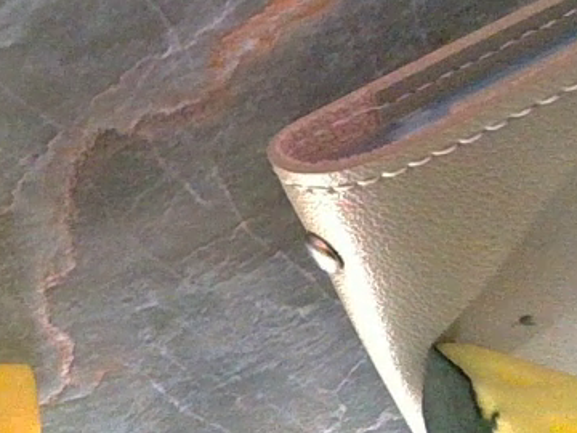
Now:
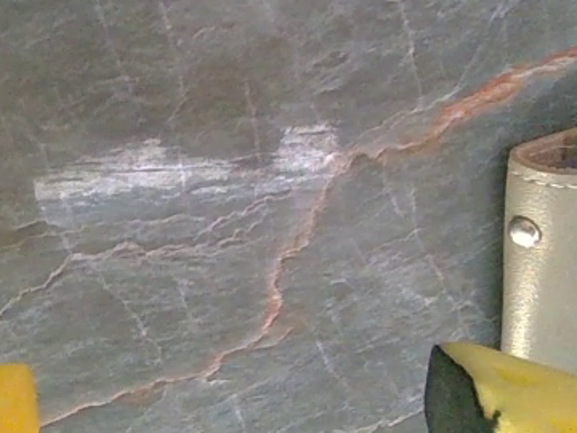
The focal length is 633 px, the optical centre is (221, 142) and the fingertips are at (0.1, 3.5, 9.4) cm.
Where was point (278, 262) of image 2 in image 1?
[40, 294]
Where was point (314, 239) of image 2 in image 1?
[83, 258]
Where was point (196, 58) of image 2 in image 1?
out of view
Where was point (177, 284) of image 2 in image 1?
out of view
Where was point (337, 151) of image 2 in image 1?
[62, 133]
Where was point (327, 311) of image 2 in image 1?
[149, 345]
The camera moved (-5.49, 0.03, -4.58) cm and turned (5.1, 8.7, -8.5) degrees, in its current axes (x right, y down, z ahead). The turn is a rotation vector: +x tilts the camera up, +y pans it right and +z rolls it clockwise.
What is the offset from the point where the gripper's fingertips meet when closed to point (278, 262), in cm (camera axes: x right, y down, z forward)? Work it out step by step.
Match in image 1: (40, 294)
Lens distortion: small
Corrected for the turn = (40, 294) rotated by (-5.1, -8.7, 8.5) degrees = (-103, 328)
Shift in x = -103 - 278 = -381 px
Pixels from centre = -103 - 221 = -324 px
Depth = (focal length * move right - pixels from centre * move ahead) / shift = (633 * (-5.49) - (-324) * (-4.58)) / (-381) = (-3475.17 - 1483.92) / (-381) = -4959.09 / (-381) = 13.0 cm
Right of the camera = (x - centre x) * depth / focal length = (278 - 221) * 13.0 / 633 = 1.2 cm
Down from the camera = (y - centre y) * depth / focal length = (262 - 142) * 13.0 / 633 = 2.5 cm
From the fingertips = (right, down, depth) - fingertips = (1.2, 2.5, 13.0) - (0.1, 3.5, 9.4) = (1.1, -1.0, 3.6) cm
Between the fingers? no
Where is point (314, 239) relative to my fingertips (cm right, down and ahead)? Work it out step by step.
Match in image 1: (83, 258)
Lens distortion: small
Corrected for the turn = (83, 258) rotated by (-5.1, -8.7, 8.5) degrees = (-47, 294)
Shift in x = -47 - 314 = -361 px
Pixels from centre = -47 - 221 = -268 px
Depth = (focal length * move right - pixels from centre * move ahead) / shift = (633 * (-5.49) - (-268) * (-4.58)) / (-361) = (-3475.17 - 1227.44) / (-361) = -4702.61 / (-361) = 13.0 cm
Right of the camera = (x - centre x) * depth / focal length = (314 - 221) * 13.0 / 633 = 1.9 cm
Down from the camera = (y - centre y) * depth / focal length = (239 - 142) * 13.0 / 633 = 2.0 cm
From the fingertips = (right, down, depth) - fingertips = (1.9, 2.0, 13.0) - (0.1, 3.5, 9.4) = (1.8, -1.5, 3.6) cm
Between the fingers? no
